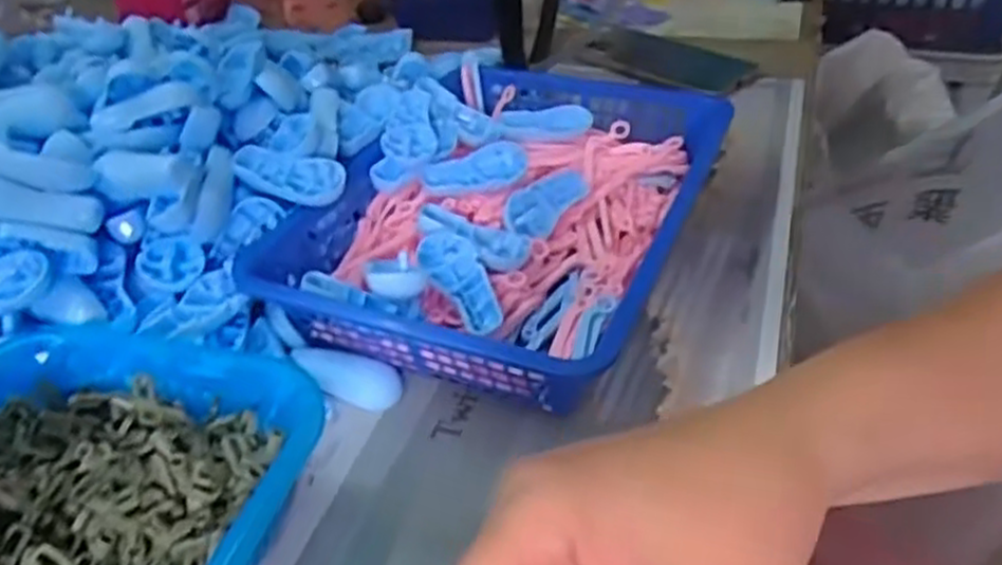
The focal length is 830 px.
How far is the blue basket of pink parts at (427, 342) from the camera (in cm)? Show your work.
Edges: (241, 249), (616, 358)
Real span ≈ 24.6 cm
Apparent span = √((616 - 241)² + (358 - 249)²) = 391 px
Depth = focal length · real span / apparent span = 830 · 24.6 / 391 = 52.2 cm
